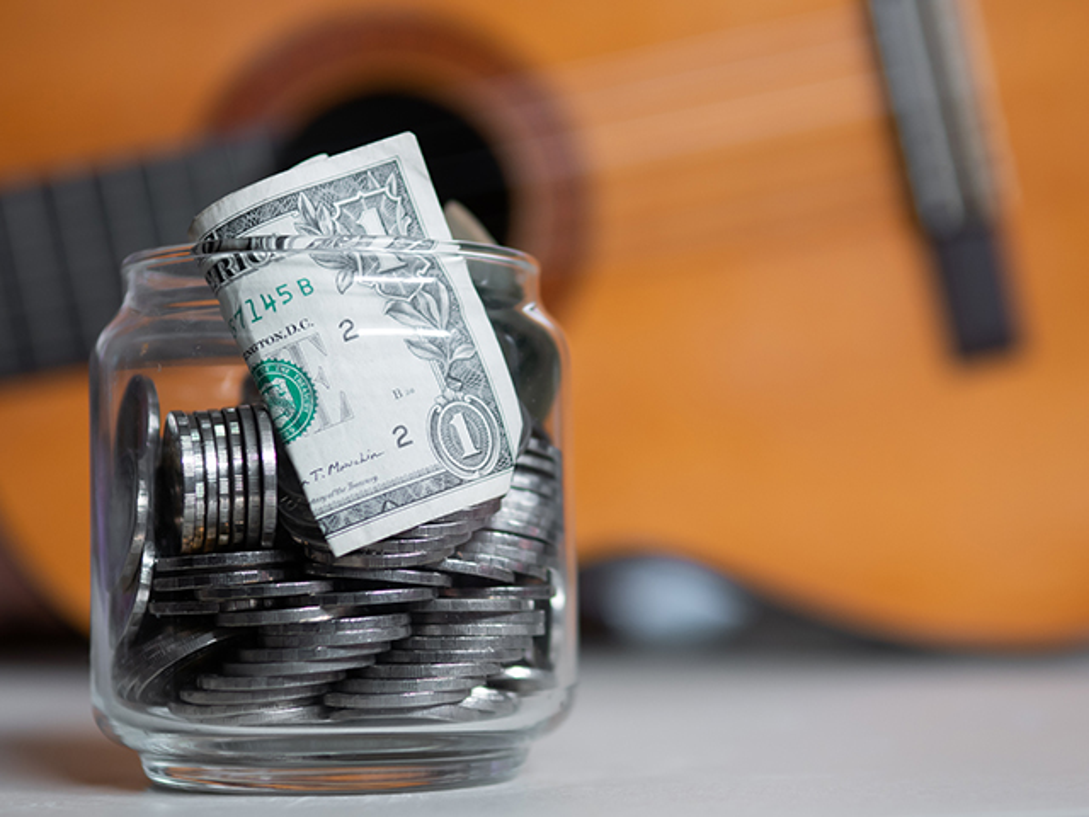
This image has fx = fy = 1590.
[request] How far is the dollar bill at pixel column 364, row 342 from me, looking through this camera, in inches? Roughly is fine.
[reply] 11 inches
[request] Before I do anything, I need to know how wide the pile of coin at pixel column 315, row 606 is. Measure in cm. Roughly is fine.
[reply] 8 centimeters
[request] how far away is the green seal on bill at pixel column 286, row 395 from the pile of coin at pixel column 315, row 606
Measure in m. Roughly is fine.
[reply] 0.04 meters
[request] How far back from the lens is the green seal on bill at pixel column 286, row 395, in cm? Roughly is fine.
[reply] 28 centimeters
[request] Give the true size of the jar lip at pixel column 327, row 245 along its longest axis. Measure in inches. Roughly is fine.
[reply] 3 inches
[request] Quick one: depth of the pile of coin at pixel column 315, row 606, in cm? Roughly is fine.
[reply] 27 centimeters
